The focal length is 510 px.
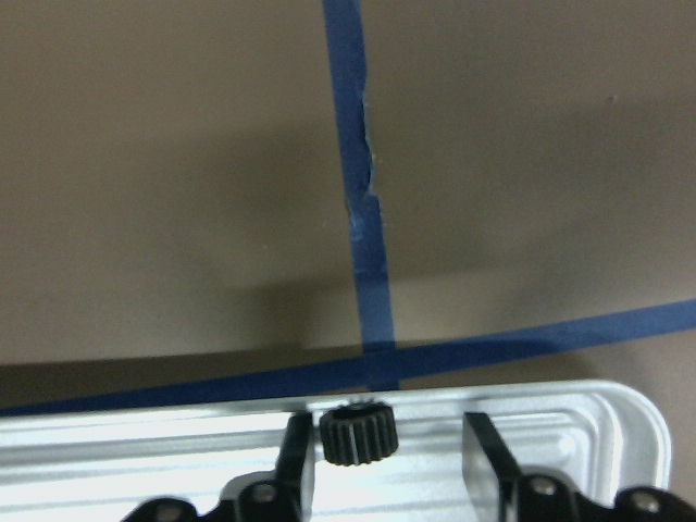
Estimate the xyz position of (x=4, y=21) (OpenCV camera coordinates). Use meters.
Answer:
(-0.090, -0.063, 0.131)

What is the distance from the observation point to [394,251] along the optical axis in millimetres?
150

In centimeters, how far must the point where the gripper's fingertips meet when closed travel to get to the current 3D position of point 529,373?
5.0

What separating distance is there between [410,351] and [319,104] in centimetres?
7.8

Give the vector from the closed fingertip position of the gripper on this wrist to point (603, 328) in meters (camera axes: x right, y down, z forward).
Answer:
(0.068, -0.036, 0.000)

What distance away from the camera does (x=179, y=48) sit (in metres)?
0.136

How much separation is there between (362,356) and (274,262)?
39 mm

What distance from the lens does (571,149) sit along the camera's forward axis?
0.149 meters

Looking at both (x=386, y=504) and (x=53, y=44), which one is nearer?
(x=53, y=44)

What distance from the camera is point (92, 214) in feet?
0.464

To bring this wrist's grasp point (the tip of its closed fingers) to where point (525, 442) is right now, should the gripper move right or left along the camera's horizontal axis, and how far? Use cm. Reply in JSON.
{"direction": "right", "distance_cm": 4.4}

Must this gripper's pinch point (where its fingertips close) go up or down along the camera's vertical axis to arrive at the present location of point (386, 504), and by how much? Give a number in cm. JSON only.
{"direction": "down", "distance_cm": 2.0}

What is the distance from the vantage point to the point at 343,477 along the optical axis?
157 mm

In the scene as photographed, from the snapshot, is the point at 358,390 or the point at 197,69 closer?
the point at 197,69

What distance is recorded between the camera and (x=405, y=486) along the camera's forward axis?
0.160 metres

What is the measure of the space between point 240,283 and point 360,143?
5.3 cm

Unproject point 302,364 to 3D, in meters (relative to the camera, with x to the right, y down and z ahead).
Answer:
(-0.014, 0.032, 0.154)

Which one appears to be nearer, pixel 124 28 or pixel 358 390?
pixel 124 28

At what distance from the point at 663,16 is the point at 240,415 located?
0.552ft

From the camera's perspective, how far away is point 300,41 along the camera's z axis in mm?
138

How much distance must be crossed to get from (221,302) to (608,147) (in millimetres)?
123

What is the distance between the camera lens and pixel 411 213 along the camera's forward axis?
149mm

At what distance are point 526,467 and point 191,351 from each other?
0.366ft

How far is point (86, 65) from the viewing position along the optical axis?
0.135 metres

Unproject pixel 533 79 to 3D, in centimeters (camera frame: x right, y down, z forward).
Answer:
(5.2, -5.2, 14.5)
